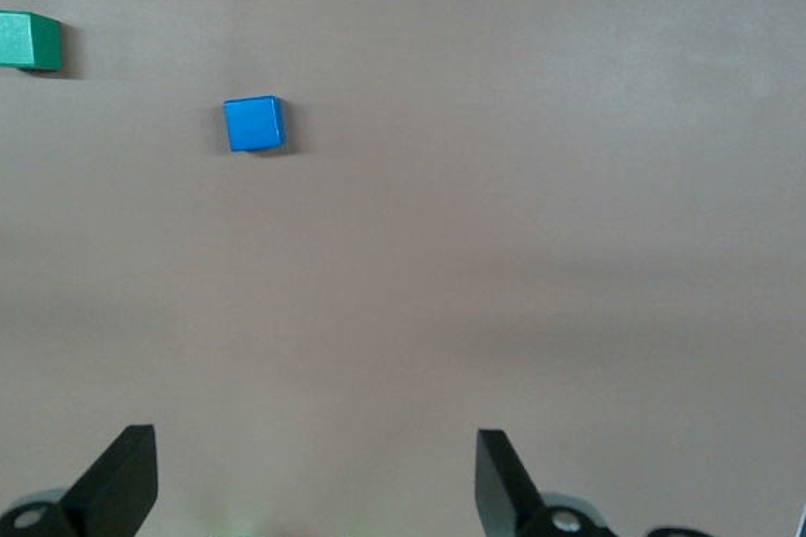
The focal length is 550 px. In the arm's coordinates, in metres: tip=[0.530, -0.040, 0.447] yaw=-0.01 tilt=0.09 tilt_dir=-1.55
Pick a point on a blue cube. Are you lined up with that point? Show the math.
Blue cube: at (254, 124)
Going straight down, the gripper lands at: (343, 215)
Offset right in the image ≈ -0.085 m
Offset up in the image ≈ 0.098 m
Image right, in the arm's axes = (cos(yaw), sin(yaw)) = (cos(-0.01), sin(-0.01)) = (1.000, -0.010)
Image up, in the arm's axes = (-sin(yaw), cos(yaw)) = (0.010, 1.000)
Move = offset right · image right + offset up · image up = -0.085 · (1.000, -0.010) + 0.098 · (0.010, 1.000) = (-0.084, 0.099) m
Goal = tip + move = (0.530, -0.040) + (-0.084, 0.099) = (0.446, 0.059) m
Length of the move = √((-0.084)² + 0.099²) = 0.130 m
Lined up (within 0.02 m)? 0.130 ≥ 0.02, so no
